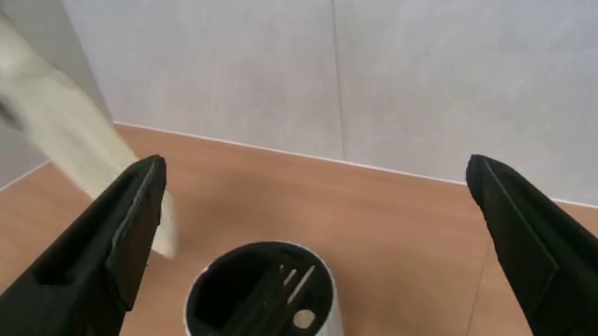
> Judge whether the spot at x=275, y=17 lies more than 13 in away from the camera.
yes
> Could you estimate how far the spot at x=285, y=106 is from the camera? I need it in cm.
about 89 cm
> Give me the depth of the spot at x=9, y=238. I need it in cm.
about 88 cm
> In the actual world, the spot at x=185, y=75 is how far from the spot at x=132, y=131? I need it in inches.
about 13 in
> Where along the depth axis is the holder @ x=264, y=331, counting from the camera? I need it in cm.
about 37 cm
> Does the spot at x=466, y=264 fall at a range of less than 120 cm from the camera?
yes
